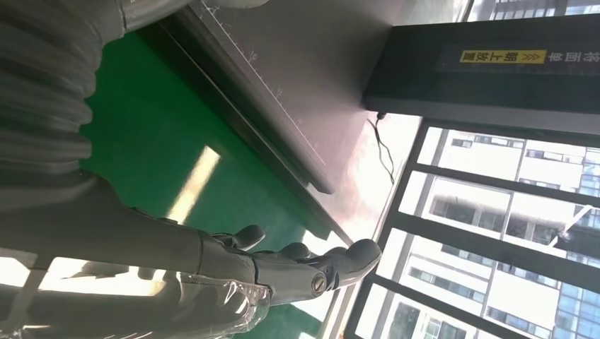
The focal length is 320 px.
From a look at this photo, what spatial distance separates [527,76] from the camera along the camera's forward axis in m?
0.27

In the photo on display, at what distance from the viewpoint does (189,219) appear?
0.943 ft

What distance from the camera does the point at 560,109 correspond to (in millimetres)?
246

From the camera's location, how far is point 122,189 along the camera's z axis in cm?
23.5

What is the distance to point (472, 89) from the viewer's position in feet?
0.95

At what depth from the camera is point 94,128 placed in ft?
0.69

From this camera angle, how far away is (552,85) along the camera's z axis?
254 mm
